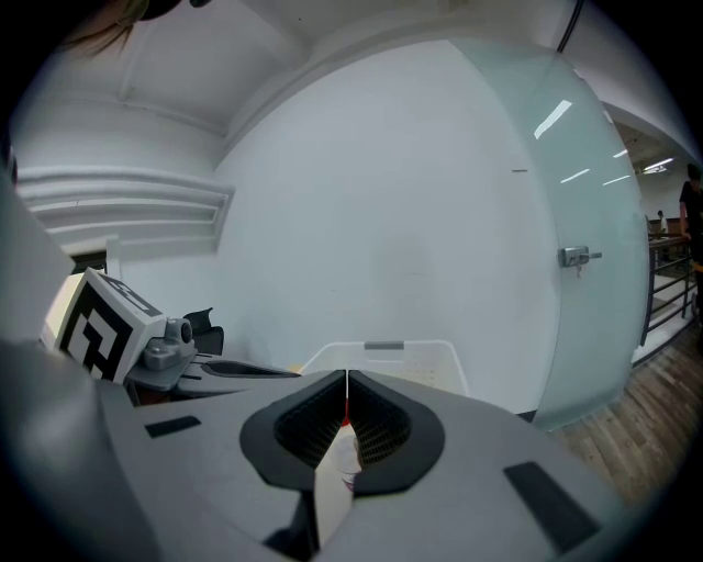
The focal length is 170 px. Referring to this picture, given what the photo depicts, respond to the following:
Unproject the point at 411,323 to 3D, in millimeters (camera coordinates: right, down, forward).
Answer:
(298, 181, 780)

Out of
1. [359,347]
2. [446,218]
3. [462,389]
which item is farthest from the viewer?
[446,218]

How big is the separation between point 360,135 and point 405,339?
3.604ft

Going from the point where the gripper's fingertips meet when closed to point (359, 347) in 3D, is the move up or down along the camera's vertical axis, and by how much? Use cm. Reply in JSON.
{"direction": "down", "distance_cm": 7.5}

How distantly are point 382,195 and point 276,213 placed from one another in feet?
2.28

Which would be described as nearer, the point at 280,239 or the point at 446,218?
the point at 446,218

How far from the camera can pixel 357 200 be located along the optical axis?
30.73 inches

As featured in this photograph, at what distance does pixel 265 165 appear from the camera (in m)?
0.97

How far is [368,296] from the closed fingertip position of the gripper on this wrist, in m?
0.74

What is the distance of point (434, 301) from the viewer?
28.43 inches

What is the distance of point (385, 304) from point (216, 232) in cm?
167.9

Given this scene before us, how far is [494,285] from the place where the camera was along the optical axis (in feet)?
1.98

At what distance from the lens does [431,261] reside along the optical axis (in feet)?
2.30

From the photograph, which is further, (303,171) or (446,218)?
(303,171)

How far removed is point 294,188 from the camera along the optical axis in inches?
35.66

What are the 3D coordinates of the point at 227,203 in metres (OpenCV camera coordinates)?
(-1.094, -0.741, 1.197)

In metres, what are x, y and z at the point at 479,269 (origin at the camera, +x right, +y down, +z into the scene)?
(0.564, -0.075, 0.621)

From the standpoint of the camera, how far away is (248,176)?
1047mm

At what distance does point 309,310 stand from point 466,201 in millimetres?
1010

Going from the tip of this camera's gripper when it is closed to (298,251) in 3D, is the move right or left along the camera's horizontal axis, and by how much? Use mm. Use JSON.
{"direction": "left", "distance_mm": 310}

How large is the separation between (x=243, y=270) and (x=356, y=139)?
1.22 meters

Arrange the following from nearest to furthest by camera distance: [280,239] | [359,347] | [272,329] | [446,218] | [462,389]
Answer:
1. [462,389]
2. [359,347]
3. [446,218]
4. [280,239]
5. [272,329]

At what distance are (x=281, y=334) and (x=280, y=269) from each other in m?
0.48

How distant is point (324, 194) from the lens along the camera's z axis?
2.760 ft

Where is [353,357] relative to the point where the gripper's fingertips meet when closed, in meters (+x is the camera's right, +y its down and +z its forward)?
(0.012, 0.100, 0.236)

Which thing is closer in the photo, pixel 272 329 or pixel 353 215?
pixel 353 215

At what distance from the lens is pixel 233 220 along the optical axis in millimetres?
1188
